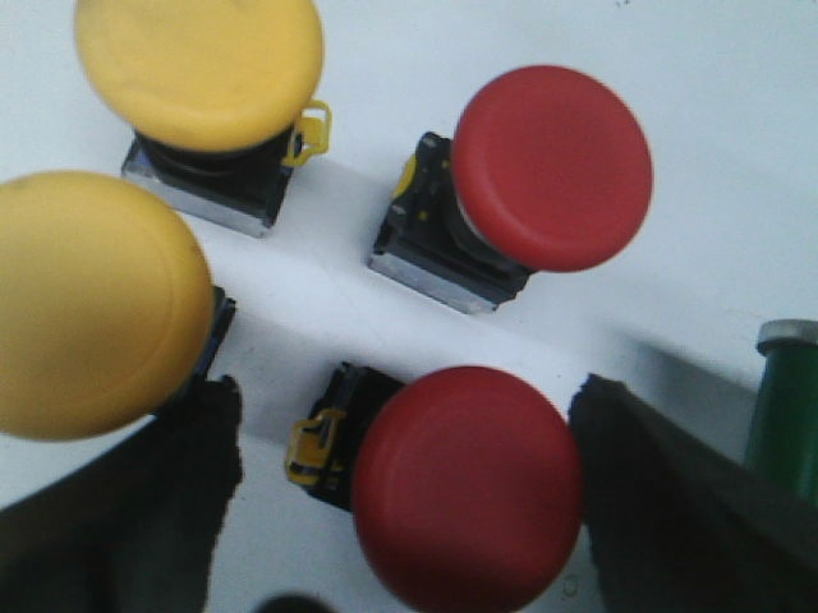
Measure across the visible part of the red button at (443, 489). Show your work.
Physical size ≈ 3.7 cm
Edge pixels: (353, 489), (580, 489)
Size in pixels = 580 - 353 = 227 px
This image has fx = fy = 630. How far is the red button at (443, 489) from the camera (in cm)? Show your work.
Depth = focal length × physical size / size in pixels = 630 × 3.7 / 227 = 10.3 cm
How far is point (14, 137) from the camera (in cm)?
15.9
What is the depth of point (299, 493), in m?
0.16
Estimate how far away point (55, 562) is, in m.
0.06
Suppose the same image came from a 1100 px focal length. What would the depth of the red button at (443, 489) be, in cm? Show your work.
Depth = focal length × physical size / size in pixels = 1100 × 3.7 / 227 = 17.9 cm
